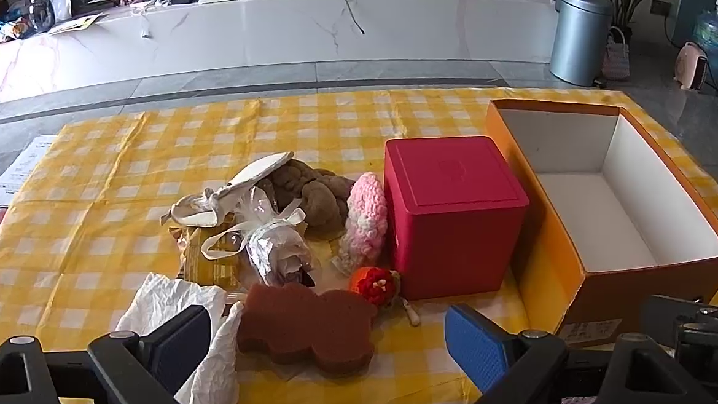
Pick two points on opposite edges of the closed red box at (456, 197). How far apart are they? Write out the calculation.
Real span ≈ 16.3 cm
Opposite edges: (451, 136), (465, 294)
Span in pixels = √((465 - 451)² + (294 - 136)²) = 159 px
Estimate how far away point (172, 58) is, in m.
1.868
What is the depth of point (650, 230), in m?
0.474
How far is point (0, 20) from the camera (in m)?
1.742
